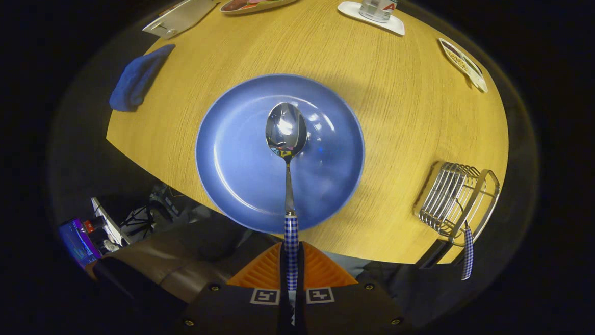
| the blue plate seen at column 233, row 162 camera depth | 21.9 cm |
| distance camera to the surface at column 199, row 232 | 32.2 cm |
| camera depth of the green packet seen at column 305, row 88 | not visible |
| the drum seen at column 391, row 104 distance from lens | drum not found |
